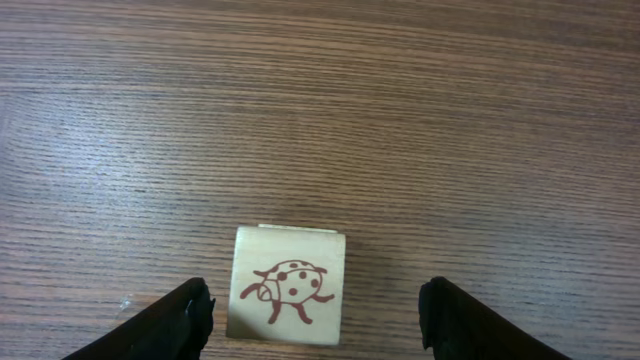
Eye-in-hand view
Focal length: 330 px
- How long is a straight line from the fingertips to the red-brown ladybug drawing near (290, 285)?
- 12 mm
